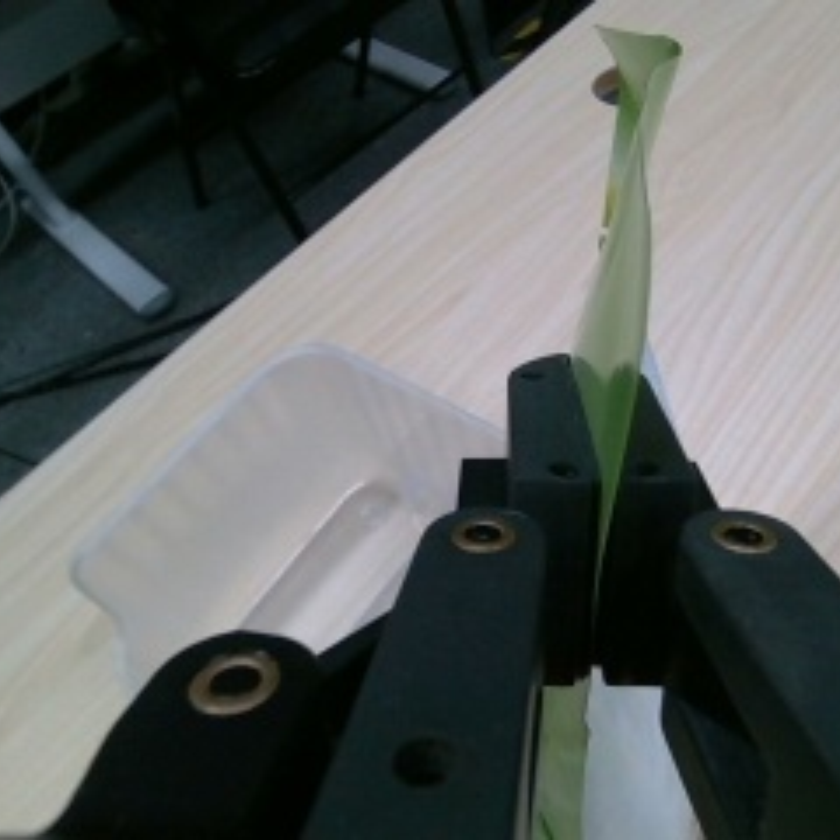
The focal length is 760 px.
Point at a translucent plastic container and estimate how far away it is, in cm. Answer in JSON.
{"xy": [264, 540], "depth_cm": 34.6}
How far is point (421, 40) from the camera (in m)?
1.773
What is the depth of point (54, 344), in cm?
142.8
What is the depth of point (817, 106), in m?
0.481
